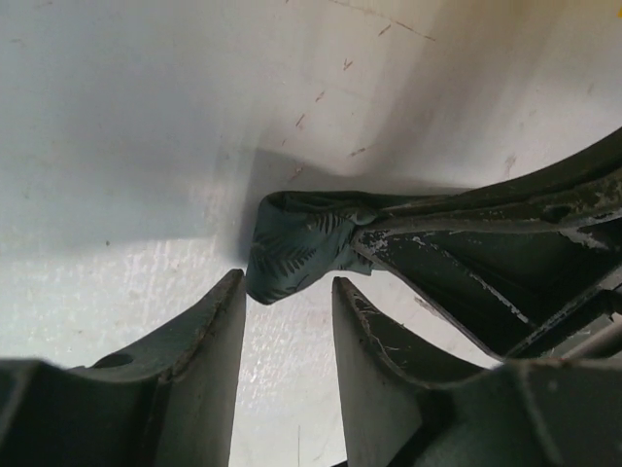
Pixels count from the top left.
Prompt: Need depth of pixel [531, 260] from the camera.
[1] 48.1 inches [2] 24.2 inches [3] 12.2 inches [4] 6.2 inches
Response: [4] 6.2 inches

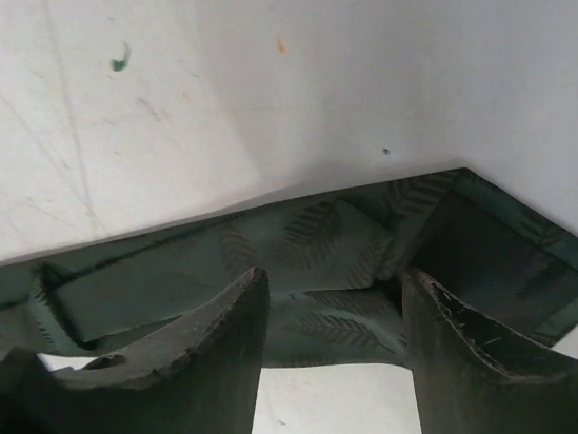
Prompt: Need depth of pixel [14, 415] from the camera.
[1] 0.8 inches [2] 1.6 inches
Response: [2] 1.6 inches

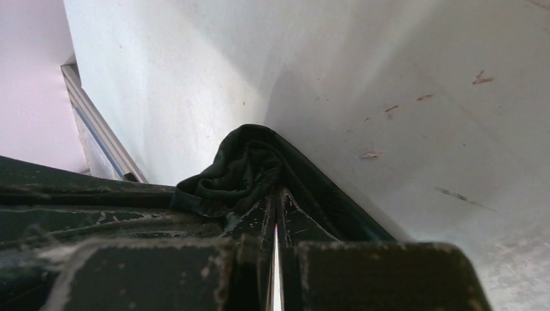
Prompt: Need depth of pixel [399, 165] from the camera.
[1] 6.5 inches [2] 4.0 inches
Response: [2] 4.0 inches

